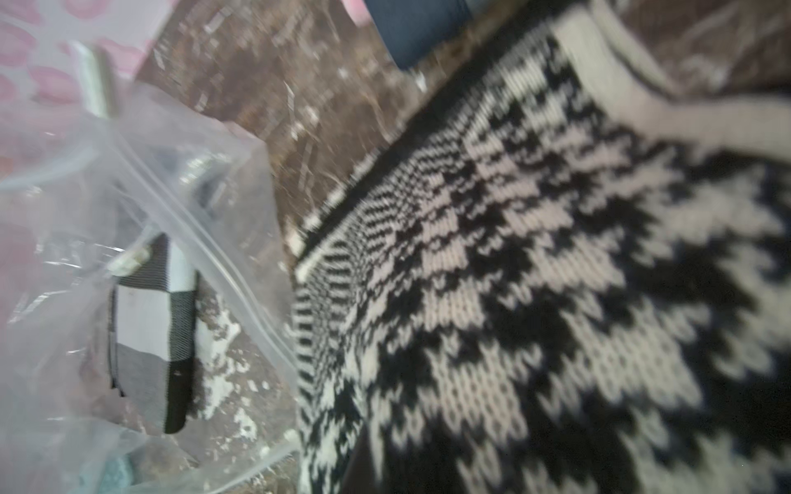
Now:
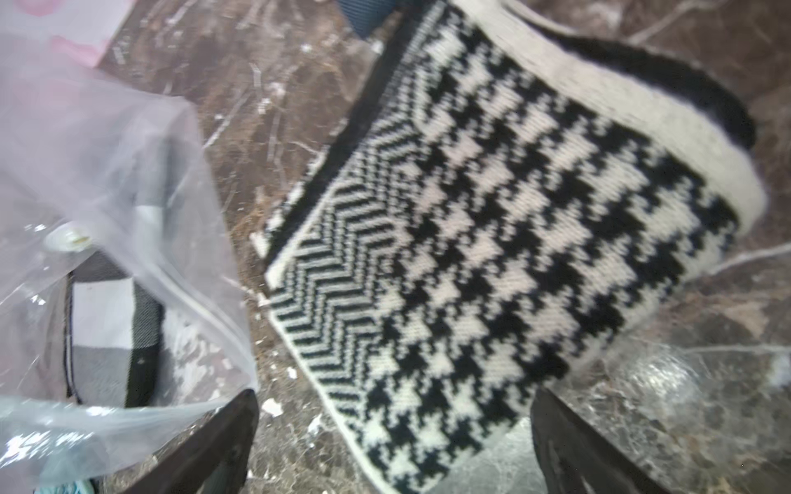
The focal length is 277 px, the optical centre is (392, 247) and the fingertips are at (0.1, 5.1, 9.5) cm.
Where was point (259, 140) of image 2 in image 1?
[291, 167]
